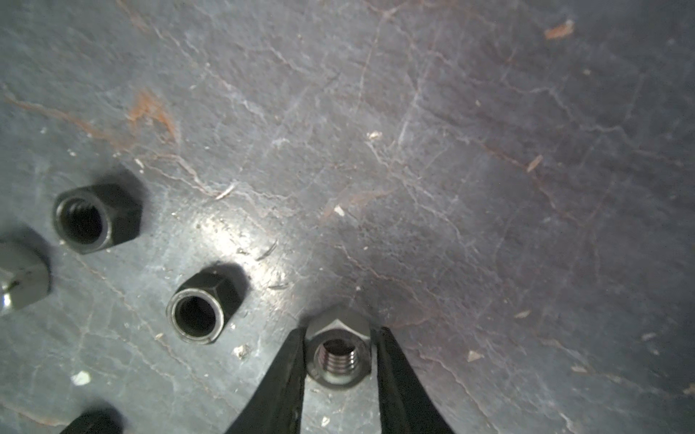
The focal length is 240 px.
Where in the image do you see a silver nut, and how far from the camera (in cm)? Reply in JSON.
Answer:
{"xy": [338, 323], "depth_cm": 8.6}

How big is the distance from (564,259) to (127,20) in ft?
0.568

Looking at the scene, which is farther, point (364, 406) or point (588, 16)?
point (364, 406)

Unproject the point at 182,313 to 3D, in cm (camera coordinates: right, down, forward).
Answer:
(-5.8, 3.6, 8.8)

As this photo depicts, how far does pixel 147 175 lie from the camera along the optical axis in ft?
0.295

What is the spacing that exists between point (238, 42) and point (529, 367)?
158 mm

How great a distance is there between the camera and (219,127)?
8.6cm

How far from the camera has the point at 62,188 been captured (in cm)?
9.2

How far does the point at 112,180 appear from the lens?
0.091 metres

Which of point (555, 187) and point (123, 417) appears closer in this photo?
point (555, 187)

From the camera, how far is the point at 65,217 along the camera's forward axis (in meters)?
0.082

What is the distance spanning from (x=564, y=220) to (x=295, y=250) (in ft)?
0.324

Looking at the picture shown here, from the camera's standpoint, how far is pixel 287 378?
6.9 centimetres

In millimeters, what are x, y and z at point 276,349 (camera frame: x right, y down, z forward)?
(-27, 54, 100)

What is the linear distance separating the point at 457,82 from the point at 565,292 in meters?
0.084

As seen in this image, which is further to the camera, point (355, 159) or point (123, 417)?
point (123, 417)

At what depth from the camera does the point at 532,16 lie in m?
0.078

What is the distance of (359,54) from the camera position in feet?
0.266
